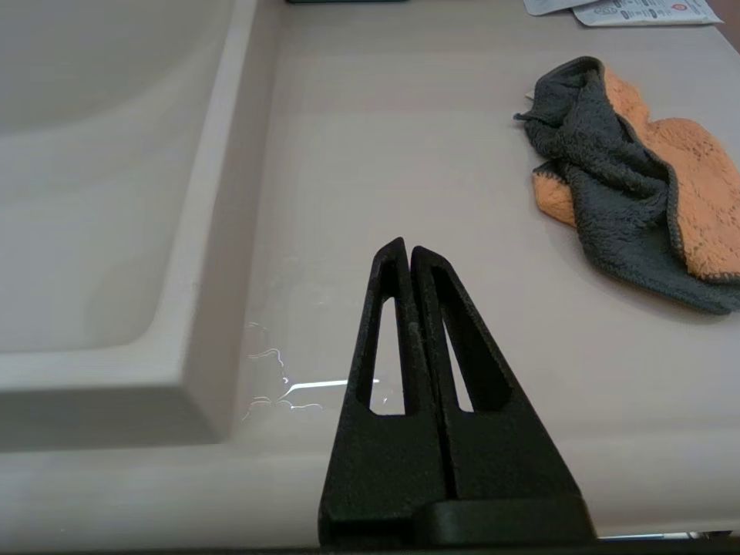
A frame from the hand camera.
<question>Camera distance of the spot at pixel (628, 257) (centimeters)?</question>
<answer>25.7 cm</answer>
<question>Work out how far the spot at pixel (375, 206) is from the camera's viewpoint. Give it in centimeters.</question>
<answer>30.3 cm</answer>
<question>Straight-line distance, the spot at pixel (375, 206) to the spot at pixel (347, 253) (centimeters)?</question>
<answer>4.0 cm</answer>
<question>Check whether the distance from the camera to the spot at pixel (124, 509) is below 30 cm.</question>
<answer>yes</answer>
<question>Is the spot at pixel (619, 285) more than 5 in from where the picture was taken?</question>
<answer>yes</answer>
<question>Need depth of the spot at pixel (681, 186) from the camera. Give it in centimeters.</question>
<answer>26.2 cm</answer>
